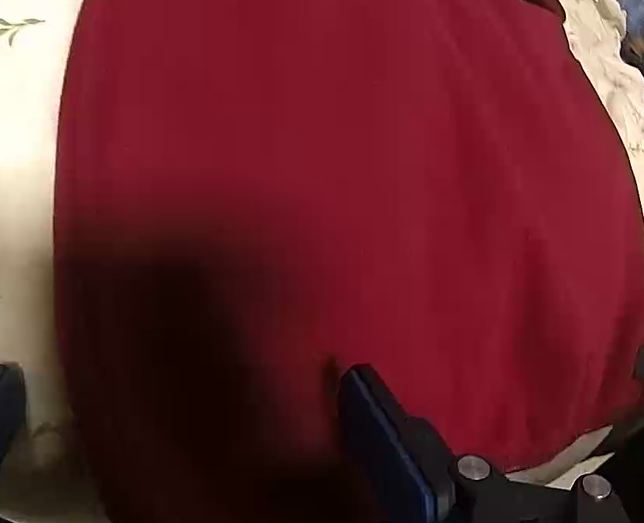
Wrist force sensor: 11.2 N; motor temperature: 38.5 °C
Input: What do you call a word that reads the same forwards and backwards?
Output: A palindrome
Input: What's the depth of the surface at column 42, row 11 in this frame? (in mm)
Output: 112mm.
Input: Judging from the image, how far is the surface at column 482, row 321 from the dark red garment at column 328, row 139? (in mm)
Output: 83mm.
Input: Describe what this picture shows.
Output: A close view of a large piece of dark red cloth lying on a pale surface with a leaf pattern, with parts of a black gripper and its shadow near the bottom.
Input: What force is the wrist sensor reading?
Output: The wrist force sensor reads 11.2 N.
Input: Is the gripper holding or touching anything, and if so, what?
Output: Possibly touching the fabric below it
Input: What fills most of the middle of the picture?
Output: A piece of dark red fabric
